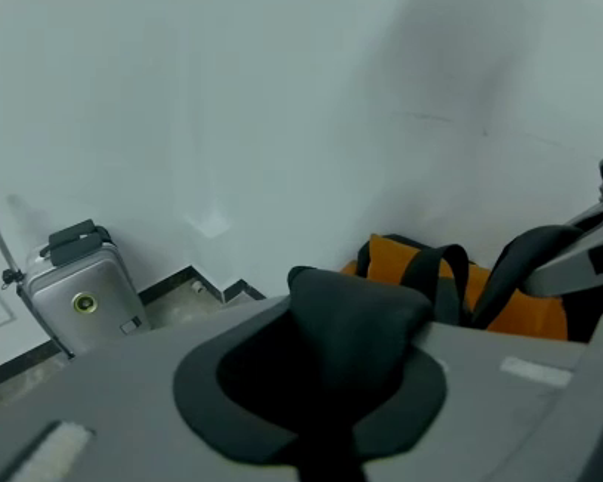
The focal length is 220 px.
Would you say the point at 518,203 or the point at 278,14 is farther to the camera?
the point at 278,14

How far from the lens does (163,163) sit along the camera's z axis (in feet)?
2.751

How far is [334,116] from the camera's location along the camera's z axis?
48.9 centimetres

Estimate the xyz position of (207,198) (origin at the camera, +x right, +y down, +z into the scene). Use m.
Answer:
(-0.448, -0.188, 1.007)

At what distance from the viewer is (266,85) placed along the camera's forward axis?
0.550 metres

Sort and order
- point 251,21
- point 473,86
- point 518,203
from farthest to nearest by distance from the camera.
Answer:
point 251,21, point 518,203, point 473,86

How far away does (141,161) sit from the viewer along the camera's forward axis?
0.760 m

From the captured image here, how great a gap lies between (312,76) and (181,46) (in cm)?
66.5

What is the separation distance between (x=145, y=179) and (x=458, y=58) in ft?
3.637

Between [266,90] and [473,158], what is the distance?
0.580 m

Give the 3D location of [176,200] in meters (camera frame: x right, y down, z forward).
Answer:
(-0.590, -0.172, 0.967)

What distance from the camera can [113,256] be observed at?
0.622 metres

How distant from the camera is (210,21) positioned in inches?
20.92

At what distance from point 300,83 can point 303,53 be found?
0.261 feet

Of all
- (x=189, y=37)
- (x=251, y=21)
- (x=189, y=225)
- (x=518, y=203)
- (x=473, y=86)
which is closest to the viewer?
(x=473, y=86)

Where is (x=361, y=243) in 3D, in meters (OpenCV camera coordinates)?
(0.170, 0.009, 0.630)

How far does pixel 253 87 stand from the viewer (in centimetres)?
57.9

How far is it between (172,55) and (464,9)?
39.16 inches

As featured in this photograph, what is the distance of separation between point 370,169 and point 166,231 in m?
0.962

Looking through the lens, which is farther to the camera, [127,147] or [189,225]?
[189,225]

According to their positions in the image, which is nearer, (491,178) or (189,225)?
(491,178)

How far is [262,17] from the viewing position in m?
0.438

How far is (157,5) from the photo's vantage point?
1.519 feet
